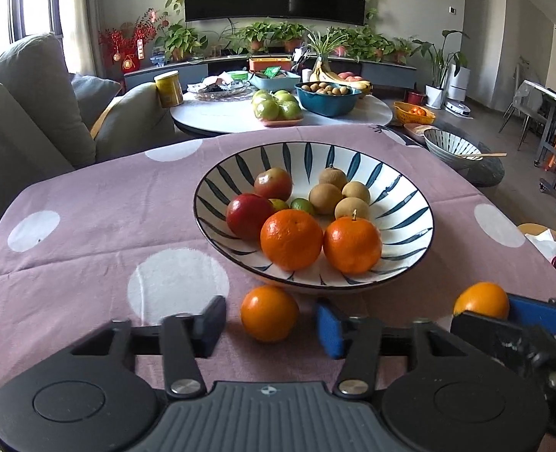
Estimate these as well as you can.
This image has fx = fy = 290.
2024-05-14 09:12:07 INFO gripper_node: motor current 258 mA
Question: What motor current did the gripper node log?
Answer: 258 mA

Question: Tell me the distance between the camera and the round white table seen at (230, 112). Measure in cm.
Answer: 77.5

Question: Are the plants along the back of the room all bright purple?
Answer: No, they're mostly green

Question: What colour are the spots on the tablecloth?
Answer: White

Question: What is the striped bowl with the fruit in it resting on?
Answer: The spotted tablecloth

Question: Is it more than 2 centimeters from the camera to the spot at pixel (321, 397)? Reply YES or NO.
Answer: YES

